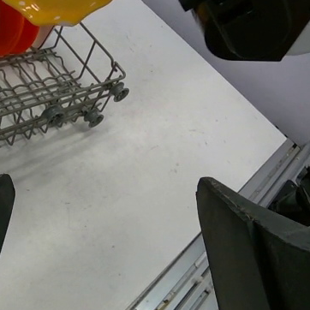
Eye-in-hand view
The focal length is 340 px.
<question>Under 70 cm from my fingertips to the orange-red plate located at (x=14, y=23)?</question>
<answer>Yes.</answer>
